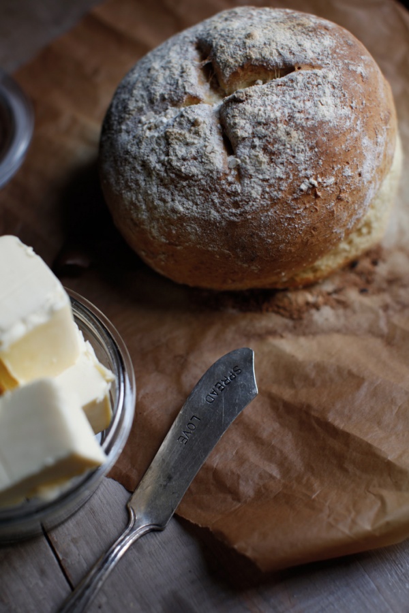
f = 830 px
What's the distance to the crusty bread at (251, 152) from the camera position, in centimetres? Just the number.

45.2

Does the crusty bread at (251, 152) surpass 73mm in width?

Yes

